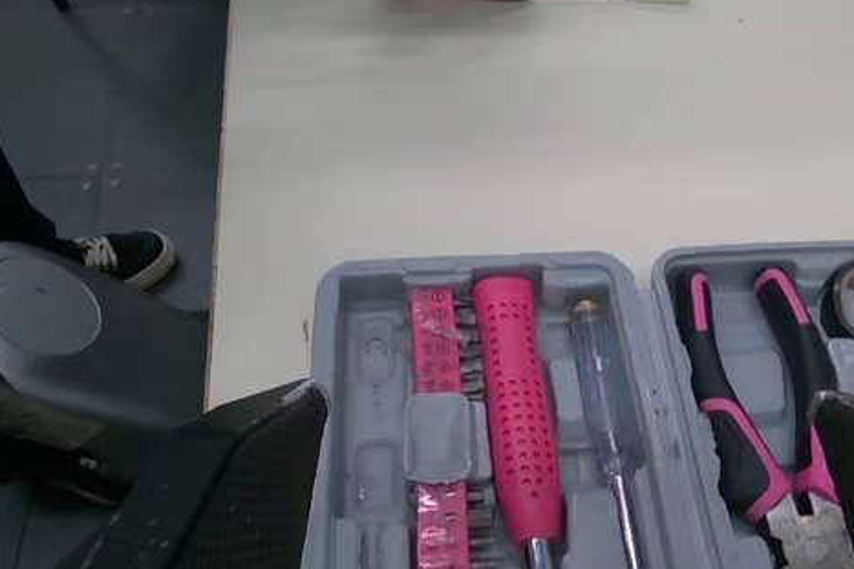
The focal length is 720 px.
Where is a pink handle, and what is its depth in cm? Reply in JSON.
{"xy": [525, 458], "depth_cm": 23.4}
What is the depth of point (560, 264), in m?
0.275
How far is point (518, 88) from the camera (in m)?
0.360
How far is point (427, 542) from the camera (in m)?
0.218
